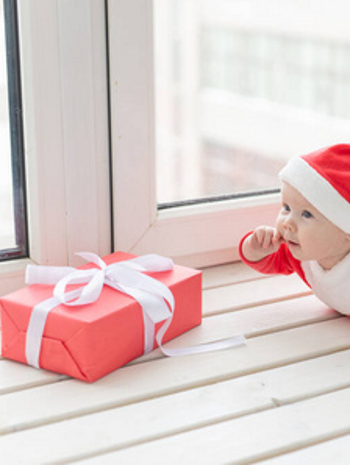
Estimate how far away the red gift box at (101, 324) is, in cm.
114.0
